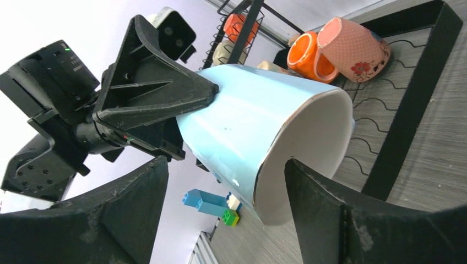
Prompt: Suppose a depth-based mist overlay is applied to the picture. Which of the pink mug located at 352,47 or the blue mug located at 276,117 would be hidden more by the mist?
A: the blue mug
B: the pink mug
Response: B

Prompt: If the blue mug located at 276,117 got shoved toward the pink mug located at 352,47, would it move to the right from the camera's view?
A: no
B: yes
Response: B

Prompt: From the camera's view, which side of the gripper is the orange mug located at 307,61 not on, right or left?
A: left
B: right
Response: A

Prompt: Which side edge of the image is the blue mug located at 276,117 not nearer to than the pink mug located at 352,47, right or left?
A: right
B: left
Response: A

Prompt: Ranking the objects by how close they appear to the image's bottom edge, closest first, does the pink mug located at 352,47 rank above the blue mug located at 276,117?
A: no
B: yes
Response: A

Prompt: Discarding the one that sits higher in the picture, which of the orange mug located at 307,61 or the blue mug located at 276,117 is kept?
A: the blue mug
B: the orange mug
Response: A

